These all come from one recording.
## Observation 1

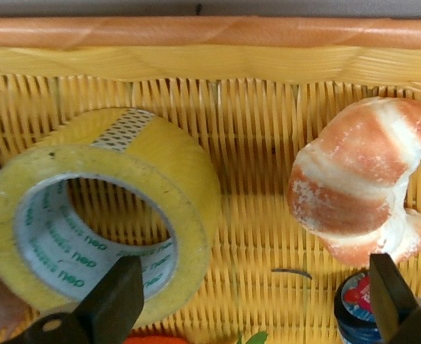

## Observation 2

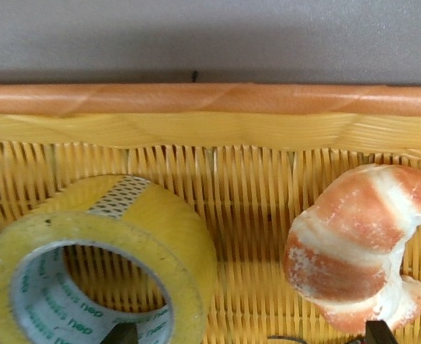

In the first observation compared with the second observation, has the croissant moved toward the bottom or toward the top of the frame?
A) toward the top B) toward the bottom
A
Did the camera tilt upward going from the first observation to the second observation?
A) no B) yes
B
